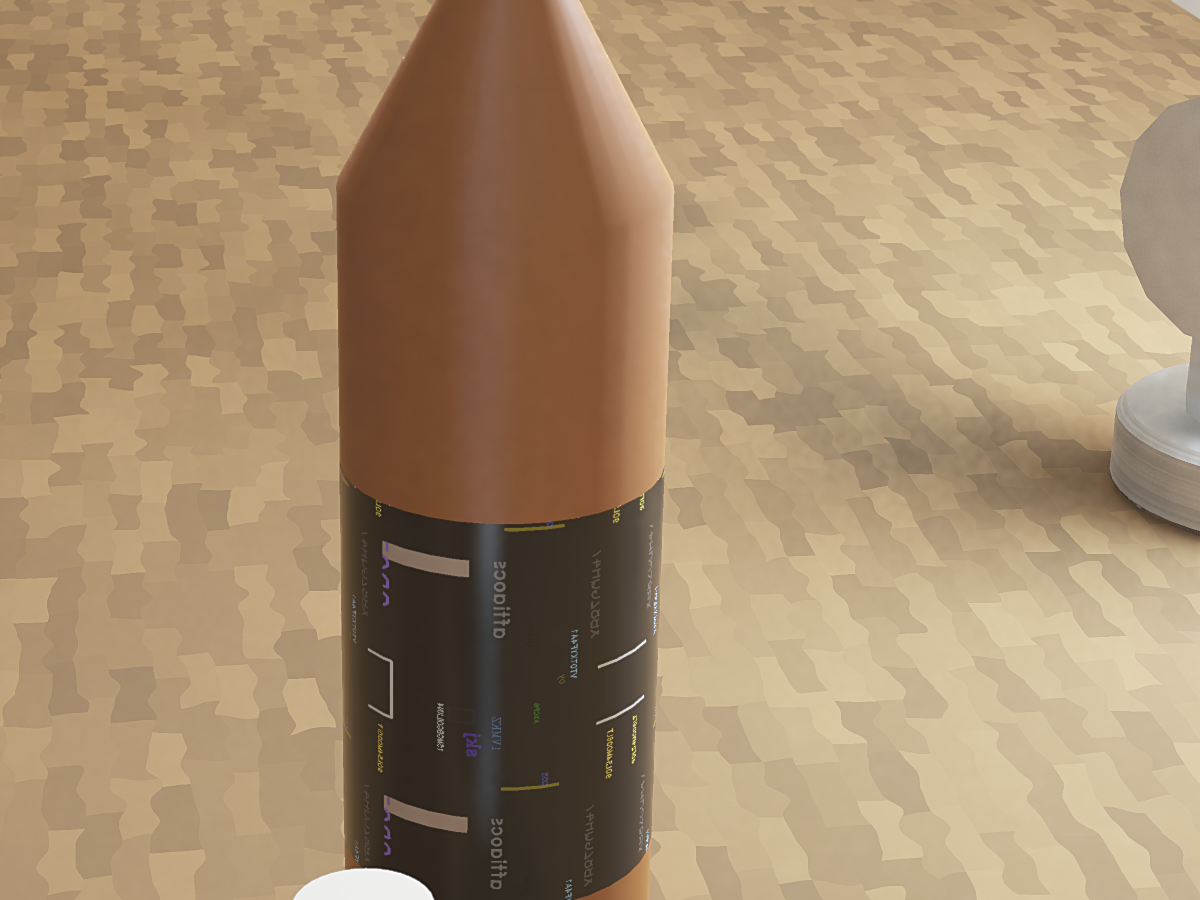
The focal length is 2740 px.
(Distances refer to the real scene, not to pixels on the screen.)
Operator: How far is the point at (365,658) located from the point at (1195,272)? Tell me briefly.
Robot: I get 46.2 cm.
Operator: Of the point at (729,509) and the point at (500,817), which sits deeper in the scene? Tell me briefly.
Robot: The point at (729,509) is farther.
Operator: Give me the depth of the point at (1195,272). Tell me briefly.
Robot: Around 106.9 cm.
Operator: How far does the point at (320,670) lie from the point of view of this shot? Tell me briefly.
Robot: I'd say 96.3 cm.
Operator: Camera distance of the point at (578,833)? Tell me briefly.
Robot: Roughly 74.4 cm.
